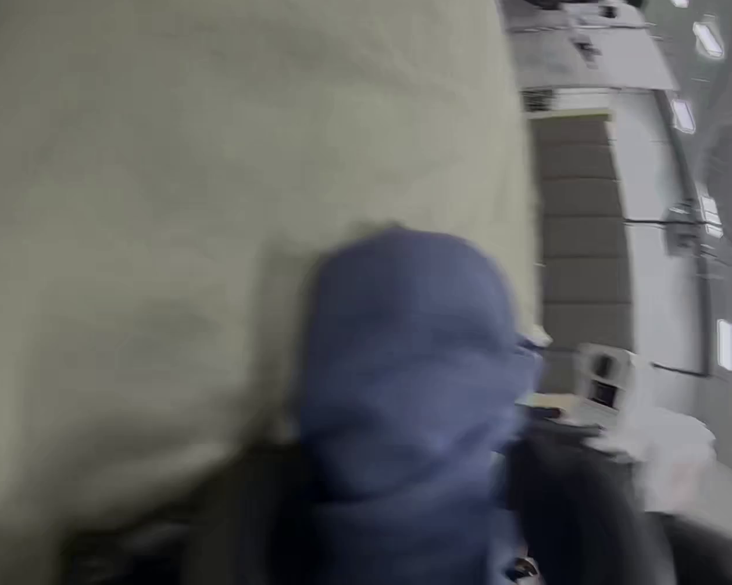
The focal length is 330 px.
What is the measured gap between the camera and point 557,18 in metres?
2.251

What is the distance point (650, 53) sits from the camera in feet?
5.481

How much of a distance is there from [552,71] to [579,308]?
8.369 feet

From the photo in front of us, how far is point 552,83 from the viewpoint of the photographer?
7.072ft

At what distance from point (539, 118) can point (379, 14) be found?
138.0 centimetres

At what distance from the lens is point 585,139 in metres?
1.011

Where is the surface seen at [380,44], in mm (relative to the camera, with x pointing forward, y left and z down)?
(122, -1, -111)

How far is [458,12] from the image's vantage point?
0.793ft

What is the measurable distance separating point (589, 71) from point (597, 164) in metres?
2.036

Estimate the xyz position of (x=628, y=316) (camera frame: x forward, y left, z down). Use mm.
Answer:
(855, -862, 81)

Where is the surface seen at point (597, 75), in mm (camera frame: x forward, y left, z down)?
(1927, -1871, -1917)

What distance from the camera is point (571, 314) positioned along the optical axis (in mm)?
967

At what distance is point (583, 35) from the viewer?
5.188ft

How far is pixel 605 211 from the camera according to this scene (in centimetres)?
93.8

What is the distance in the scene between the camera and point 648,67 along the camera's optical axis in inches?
65.88
